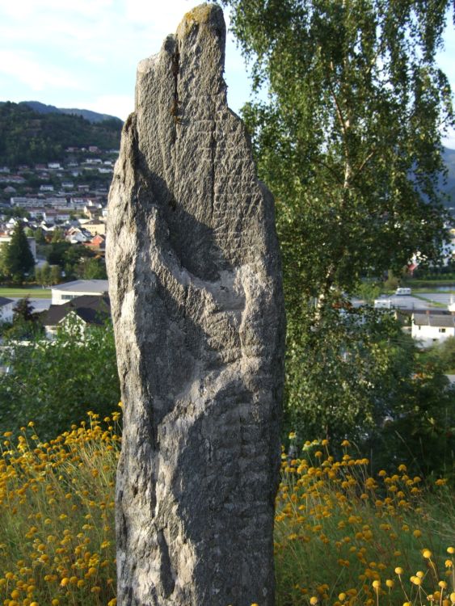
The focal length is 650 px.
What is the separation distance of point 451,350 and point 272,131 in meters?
19.6

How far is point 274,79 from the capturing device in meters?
8.72

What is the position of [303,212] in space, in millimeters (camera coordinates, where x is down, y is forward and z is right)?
(-1134, 8086, 948)

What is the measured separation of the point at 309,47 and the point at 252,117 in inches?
44.9

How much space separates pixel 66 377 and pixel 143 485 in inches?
205

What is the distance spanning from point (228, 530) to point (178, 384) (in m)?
0.80

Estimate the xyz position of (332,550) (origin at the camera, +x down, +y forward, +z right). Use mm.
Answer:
(1626, 4254, 690)

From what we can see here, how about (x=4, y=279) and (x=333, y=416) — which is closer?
(x=333, y=416)

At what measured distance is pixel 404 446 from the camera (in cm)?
789

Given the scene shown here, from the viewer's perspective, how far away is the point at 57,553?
4020 mm

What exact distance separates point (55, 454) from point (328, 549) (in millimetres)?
2419

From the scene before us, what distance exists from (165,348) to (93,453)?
2655mm

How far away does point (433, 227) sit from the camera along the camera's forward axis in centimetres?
859

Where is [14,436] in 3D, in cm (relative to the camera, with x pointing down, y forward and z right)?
(156, 756, -248)

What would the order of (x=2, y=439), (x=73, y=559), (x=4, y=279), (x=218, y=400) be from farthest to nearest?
(x=4, y=279) → (x=2, y=439) → (x=73, y=559) → (x=218, y=400)

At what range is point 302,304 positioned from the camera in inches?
334

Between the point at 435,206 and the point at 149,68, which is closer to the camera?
the point at 149,68

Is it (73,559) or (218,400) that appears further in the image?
(73,559)

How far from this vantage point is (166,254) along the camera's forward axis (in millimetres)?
3307

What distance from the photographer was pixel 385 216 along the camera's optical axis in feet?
27.6

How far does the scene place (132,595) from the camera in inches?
133

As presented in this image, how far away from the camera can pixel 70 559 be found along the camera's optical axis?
13.4 feet

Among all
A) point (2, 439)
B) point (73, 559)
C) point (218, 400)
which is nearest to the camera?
point (218, 400)
